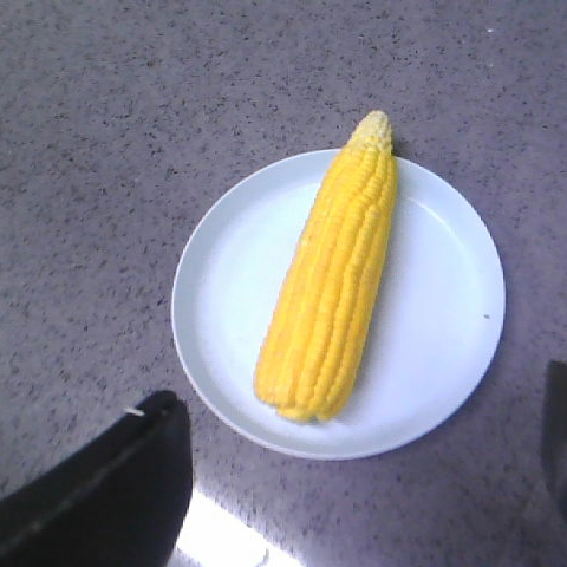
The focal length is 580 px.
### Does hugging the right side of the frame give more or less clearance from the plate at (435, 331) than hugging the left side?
less

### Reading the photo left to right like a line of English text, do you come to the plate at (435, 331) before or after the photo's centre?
after

